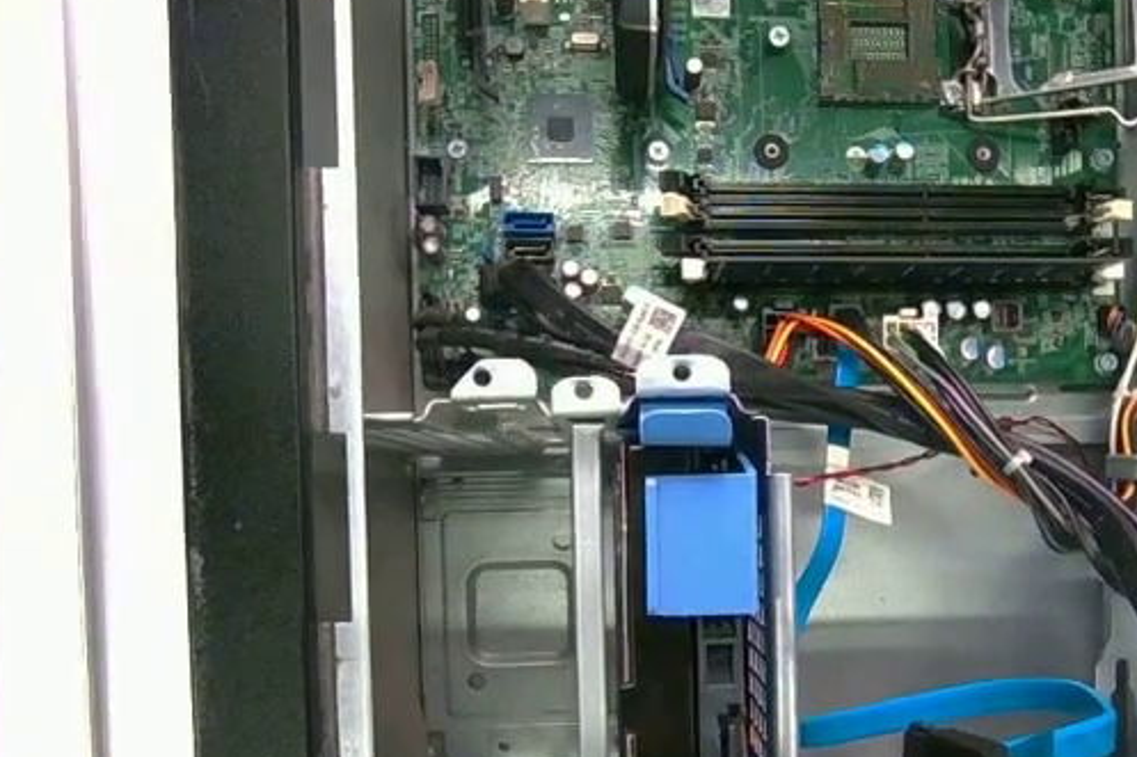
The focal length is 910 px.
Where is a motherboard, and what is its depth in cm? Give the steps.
Position in the image: (728, 131)
Edge pixels: (412, 166), (1117, 166)
Size in pixels = 1117 - 412 = 705 px
True size ≈ 24.5 cm
Distance from the camera = focal length · true size / size in pixels = 910 · 24.5 / 705 = 31.6 cm
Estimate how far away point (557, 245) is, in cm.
30.4
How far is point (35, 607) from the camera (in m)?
0.31
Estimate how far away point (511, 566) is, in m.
0.32
